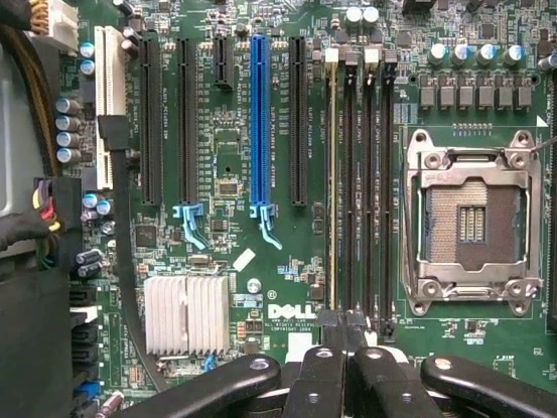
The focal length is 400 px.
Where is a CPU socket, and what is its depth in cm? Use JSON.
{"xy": [470, 230], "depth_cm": 21.8}
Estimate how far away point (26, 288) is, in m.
0.176
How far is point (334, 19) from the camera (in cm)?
21.7
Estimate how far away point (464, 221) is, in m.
0.218
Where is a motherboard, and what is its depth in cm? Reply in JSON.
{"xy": [340, 121], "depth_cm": 21.8}
